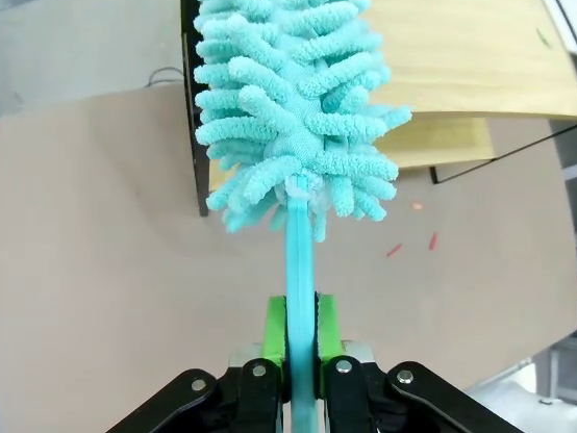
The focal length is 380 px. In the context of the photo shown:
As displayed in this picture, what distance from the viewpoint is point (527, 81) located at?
0.910 feet

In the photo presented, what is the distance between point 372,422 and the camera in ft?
0.279

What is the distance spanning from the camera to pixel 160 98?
0.550 metres

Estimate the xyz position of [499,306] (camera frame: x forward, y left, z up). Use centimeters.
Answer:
(62.8, -40.1, -17.0)

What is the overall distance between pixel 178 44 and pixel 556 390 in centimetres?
275.7

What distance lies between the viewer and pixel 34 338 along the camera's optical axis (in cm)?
46.2

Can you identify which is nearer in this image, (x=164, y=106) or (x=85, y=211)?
(x=85, y=211)

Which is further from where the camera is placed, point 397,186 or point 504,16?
point 397,186

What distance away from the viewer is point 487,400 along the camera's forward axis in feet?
2.411

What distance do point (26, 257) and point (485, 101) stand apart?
2.009 ft

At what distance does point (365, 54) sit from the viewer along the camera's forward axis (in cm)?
12.5

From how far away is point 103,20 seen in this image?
1.373m

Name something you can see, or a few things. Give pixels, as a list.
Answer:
- duster [292, 84]

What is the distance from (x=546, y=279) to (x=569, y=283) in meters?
0.092

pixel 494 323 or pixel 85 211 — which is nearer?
pixel 85 211

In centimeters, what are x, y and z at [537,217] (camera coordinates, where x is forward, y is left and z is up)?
(67.8, -52.7, -0.2)

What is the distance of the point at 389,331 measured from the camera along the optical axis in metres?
0.577

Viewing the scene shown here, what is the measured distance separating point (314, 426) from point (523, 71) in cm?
33.0
